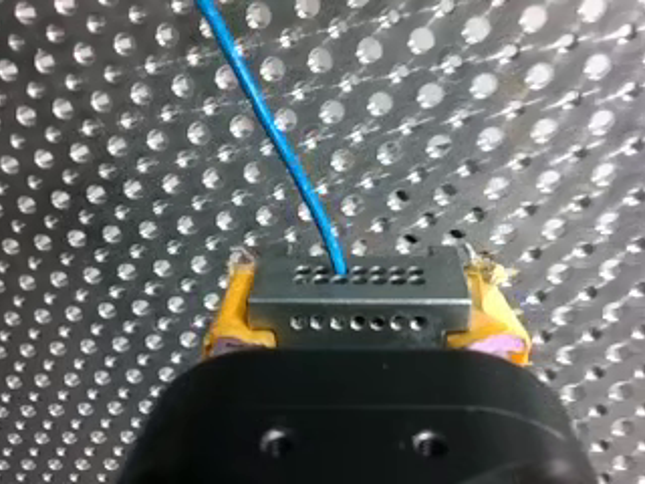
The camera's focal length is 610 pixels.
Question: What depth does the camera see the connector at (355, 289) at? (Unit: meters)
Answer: 0.117

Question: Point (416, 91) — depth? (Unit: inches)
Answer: 9.1

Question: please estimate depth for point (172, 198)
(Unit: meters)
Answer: 0.279

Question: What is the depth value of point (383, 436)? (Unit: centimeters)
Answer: 7.3

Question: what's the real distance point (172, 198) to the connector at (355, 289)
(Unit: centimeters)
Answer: 18.0

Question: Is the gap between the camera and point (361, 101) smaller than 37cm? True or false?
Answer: true

